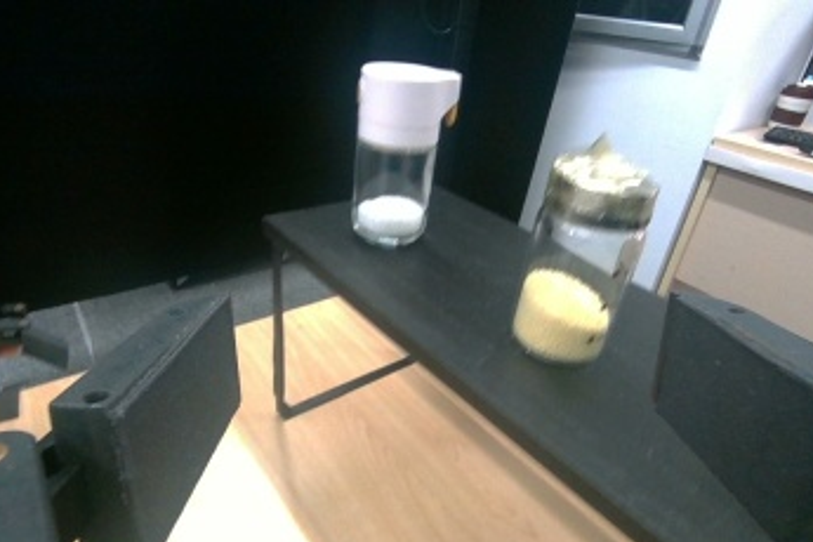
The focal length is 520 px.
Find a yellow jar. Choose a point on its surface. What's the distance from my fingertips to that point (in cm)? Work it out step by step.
Where the fingertips would meet: pixel (443, 313), depth ≈ 11.2 cm
Yellow jar: pixel (580, 265), depth ≈ 26.8 cm
Forward = object depth − fingertip depth = 26.8 − 11.2 = 15.6 cm
Right of the fingertips ≈ 8.4 cm
Down from the fingertips ≈ -1.6 cm
Straight-line distance = √(forward² + right² + down²) = √(15.6² + 8.4² + (-1.6)²) = 17.8 cm
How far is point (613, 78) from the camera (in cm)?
162.6
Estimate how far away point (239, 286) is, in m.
1.84
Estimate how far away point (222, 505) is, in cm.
47.9
